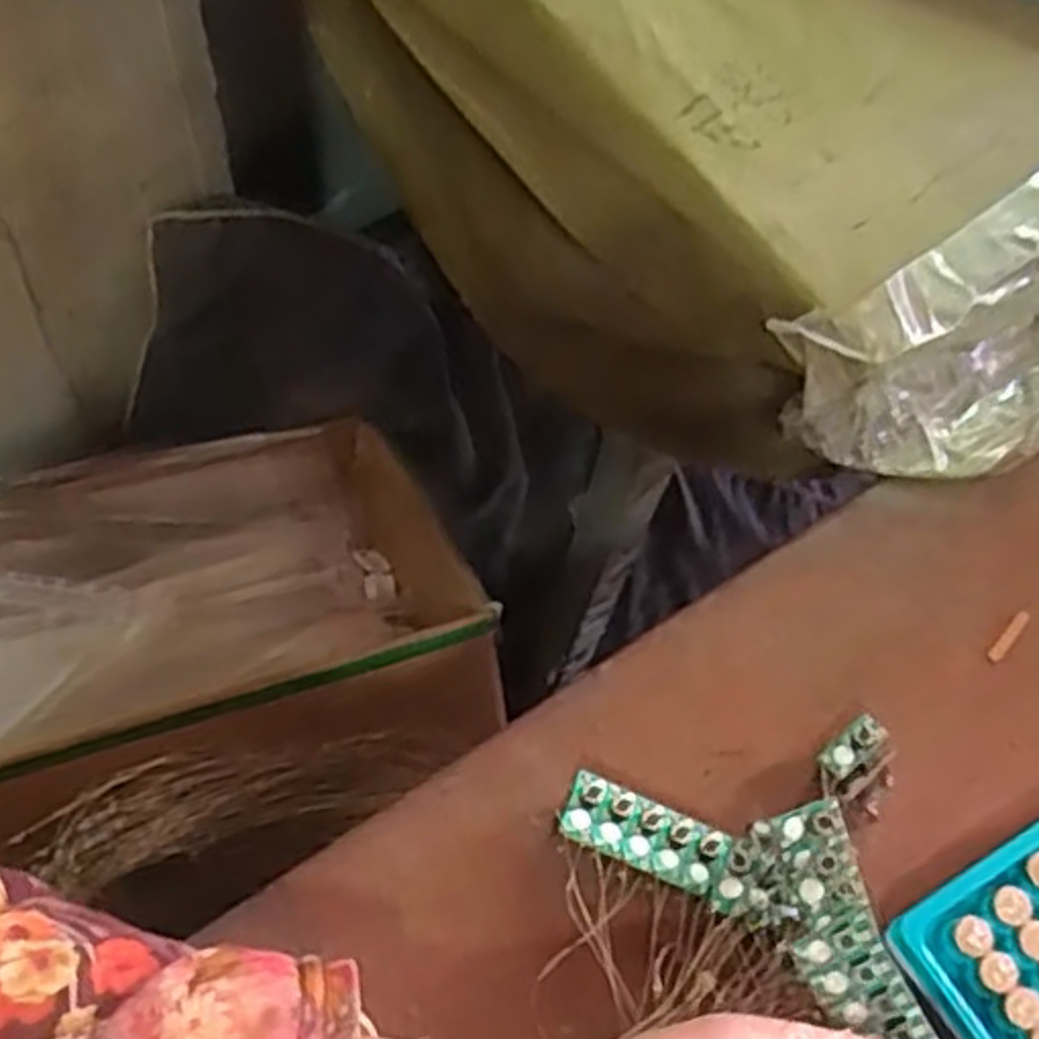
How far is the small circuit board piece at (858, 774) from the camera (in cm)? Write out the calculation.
Opposite edges: (857, 716), (857, 818)
True span ≈ 3.1 cm
Span in the image = 818 - 716 = 102 px
Focal length ≈ 1160 px
Depth = focal length * true span / span in the image = 1160 * 3.1 / 102 = 35.3 cm
